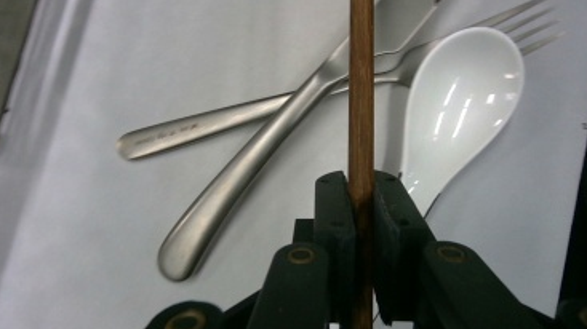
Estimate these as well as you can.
**Question:** Compute the real length of the white spoon. Give it in m. Return JSON.
**Answer:** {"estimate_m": 0.064}

**Question:** Estimate the distance that separates the white spoon seen at (469, 80) and the metal fork seen at (155, 139). Give it in m. Return JSON.
**Answer:** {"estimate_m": 0.138}

**Question:** How wide does the white spoon measure? Give it in m. Return JSON.
**Answer:** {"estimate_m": 0.040}

